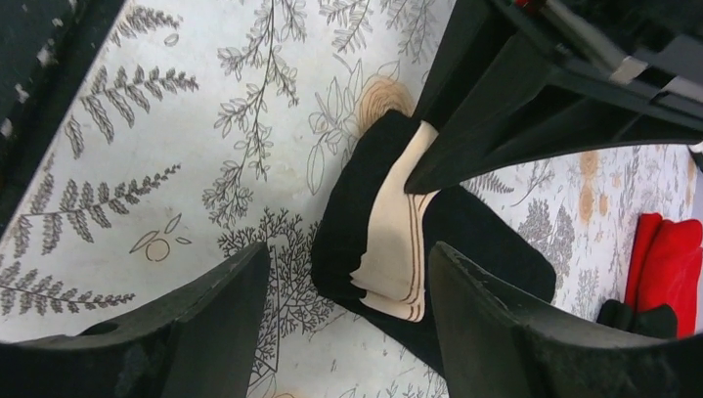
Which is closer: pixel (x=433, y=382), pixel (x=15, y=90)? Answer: Pixel (x=15, y=90).
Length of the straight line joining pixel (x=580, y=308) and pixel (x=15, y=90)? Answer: 15.4 in.
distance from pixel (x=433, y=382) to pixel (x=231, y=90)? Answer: 7.1 in.
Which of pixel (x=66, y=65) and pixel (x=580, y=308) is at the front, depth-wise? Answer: Pixel (x=66, y=65).
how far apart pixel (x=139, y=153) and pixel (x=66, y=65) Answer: 1.2 in.
